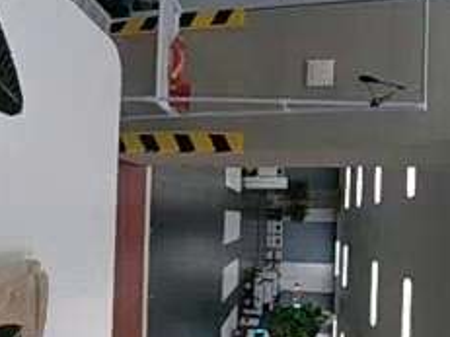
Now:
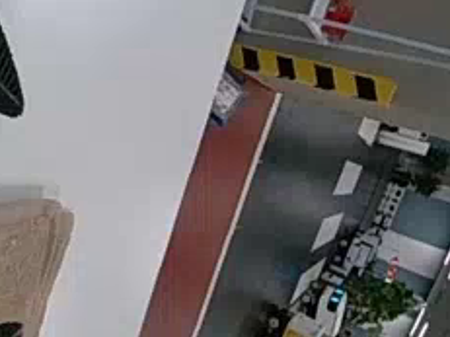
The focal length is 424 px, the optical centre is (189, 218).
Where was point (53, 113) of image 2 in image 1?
[20, 196]
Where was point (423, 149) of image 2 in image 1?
[283, 183]
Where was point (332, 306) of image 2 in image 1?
out of view
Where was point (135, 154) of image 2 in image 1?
[76, 219]
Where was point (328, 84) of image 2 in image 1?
[188, 147]
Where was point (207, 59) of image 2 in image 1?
[106, 140]
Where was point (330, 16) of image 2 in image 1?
[173, 93]
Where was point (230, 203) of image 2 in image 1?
[136, 277]
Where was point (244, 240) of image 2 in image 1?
[159, 309]
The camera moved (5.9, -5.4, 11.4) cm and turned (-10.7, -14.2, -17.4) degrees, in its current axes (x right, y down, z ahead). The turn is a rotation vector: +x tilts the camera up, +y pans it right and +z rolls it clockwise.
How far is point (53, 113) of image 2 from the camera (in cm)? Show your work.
Same point in image 1: (20, 196)
Lens distortion: small
Corrected for the turn = (20, 196) rotated by (10.7, 14.2, 17.4) degrees = (153, 86)
Shift in x = 153 − 53 = 100 px
Pixels from centre = 153 − 189 = -36 px
Depth = (focal length × move right − pixels from centre × move ahead) ÷ shift = (424 × 5.9 − (-36) × 11.4) ÷ 100 = (2501.6 − (-410.4)) ÷ 100 = 2912 ÷ 100 = 29.1 cm
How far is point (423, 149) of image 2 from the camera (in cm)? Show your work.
Same point in image 1: (283, 183)
Lens distortion: small
Corrected for the turn = (283, 183) rotated by (10.7, 14.2, 17.4) degrees = (426, 146)
Shift in x = 426 − 423 = 3 px, too small to triangulate
Depth by eye ≈ 785.4 cm
